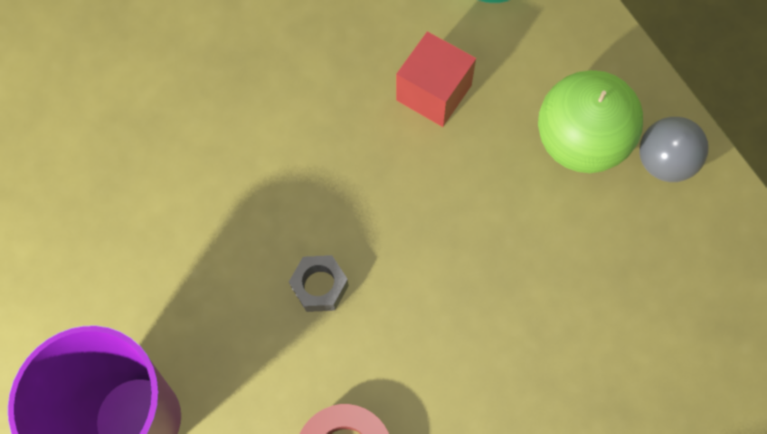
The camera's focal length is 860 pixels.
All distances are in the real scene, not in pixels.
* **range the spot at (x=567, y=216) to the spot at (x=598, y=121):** 73 mm
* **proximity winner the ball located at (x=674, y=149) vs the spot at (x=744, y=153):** The ball located at (x=674, y=149)
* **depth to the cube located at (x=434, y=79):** 560 mm
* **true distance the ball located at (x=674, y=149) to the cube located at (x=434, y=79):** 158 mm
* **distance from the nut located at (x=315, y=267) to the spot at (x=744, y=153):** 964 mm
